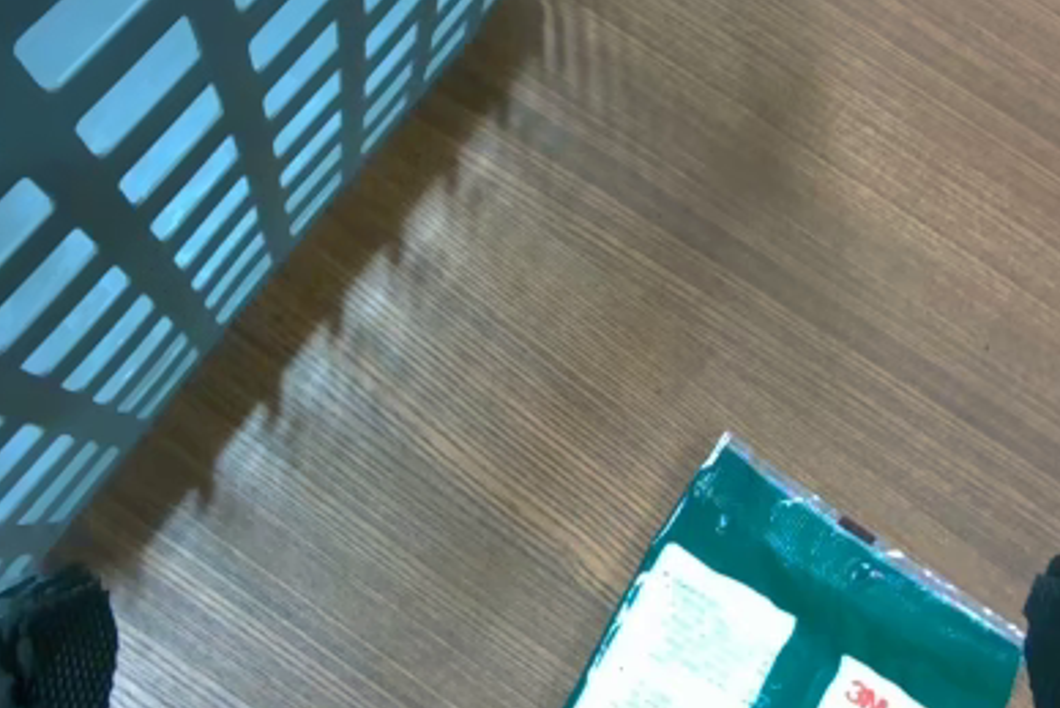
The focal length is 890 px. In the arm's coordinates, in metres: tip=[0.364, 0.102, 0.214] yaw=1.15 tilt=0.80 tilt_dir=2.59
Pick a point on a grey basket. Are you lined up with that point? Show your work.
Grey basket: pixel (86, 20)
Going straight down, the gripper lands at: (488, 604)
Gap right in the image ~ -0.070 m
Gap up in the image ~ 0.080 m
Image right, in the arm's axes = (cos(yaw), sin(yaw)) = (cos(1.15), sin(1.15)) = (0.408, 0.913)
Image up, in the arm's axes = (-sin(yaw), cos(yaw)) = (-0.913, 0.408)
Move = gap right * image right + gap up * image up = -0.070 * (0.408, 0.913) + 0.080 * (-0.913, 0.408) = (-0.102, -0.031) m
New position = tip + move = (0.364, 0.102) + (-0.102, -0.031) = (0.262, 0.071) m
Distance to move = sqrt((-0.102)**2 + (-0.031)**2) = 0.107 m
Lined up (within 0.02 m)? 0.107 >= 0.02, so no
